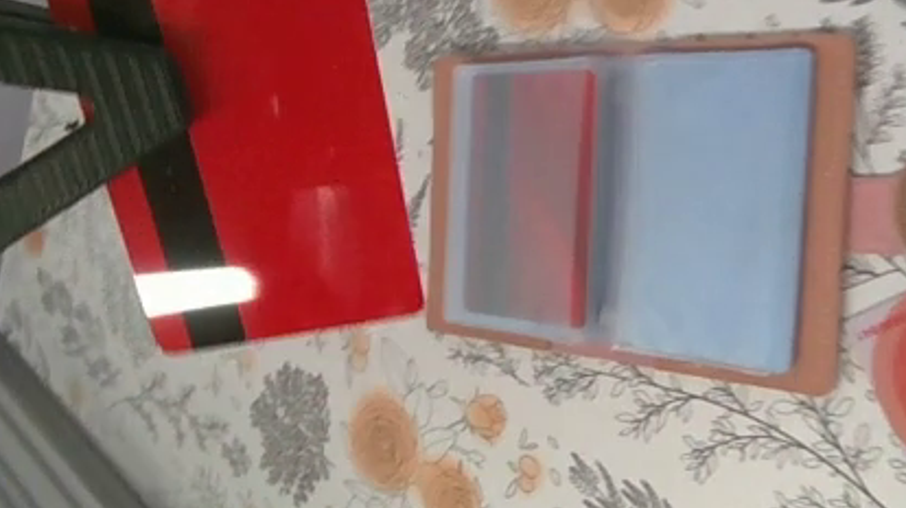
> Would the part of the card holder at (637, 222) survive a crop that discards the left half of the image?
yes
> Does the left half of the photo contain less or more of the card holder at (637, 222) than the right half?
less
